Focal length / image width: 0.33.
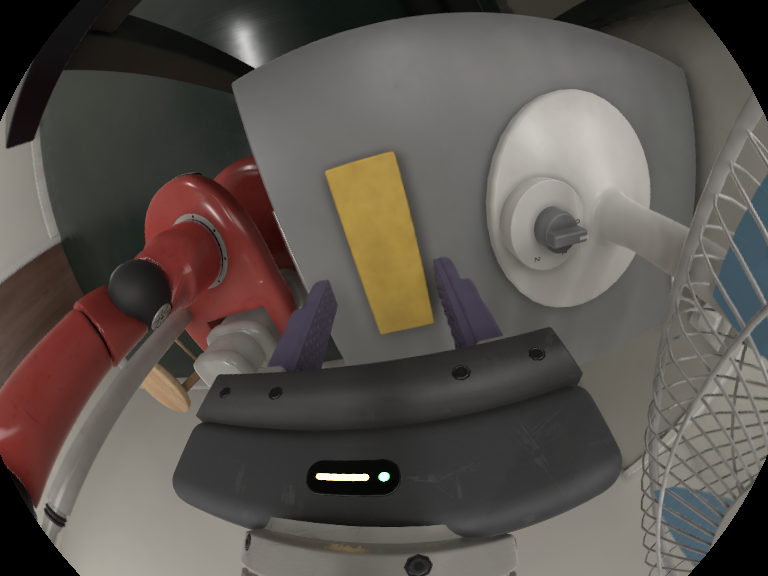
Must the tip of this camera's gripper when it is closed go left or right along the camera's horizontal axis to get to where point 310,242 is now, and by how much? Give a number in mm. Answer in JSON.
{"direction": "left", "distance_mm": 59}

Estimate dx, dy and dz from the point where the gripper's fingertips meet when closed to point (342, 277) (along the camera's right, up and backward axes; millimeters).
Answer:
(-35, 6, -61)

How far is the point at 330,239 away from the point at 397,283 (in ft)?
0.211

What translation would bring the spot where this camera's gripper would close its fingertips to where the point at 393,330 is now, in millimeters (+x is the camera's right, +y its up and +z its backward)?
(9, -41, -71)

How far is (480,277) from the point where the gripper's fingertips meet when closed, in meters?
0.105

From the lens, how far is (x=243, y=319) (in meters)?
0.469

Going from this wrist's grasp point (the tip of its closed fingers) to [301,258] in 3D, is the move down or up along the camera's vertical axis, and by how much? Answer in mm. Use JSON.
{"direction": "up", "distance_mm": 22}

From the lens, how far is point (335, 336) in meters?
0.246

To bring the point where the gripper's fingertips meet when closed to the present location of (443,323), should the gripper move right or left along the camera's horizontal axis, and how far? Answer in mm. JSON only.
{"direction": "right", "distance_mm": 58}

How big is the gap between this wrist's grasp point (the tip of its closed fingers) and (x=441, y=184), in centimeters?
8.9

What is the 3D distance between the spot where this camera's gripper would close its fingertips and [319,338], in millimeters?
54

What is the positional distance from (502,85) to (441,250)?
0.147 metres

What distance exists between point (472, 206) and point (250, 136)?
0.184 m

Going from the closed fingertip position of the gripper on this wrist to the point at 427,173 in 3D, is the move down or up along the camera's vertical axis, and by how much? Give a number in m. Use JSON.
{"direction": "up", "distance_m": 0.081}

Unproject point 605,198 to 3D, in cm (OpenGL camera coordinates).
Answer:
(16.6, 6.7, -12.9)

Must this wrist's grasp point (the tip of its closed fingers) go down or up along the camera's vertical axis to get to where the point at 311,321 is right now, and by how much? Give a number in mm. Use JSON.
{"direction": "down", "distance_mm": 19}

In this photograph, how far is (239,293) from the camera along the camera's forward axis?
0.463 m

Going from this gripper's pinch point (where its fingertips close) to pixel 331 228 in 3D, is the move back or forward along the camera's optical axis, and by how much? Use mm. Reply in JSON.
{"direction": "forward", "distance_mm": 40}

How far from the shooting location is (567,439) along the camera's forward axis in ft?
0.109

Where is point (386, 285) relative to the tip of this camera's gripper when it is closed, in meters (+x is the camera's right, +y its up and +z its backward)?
(0.003, -0.001, -0.049)
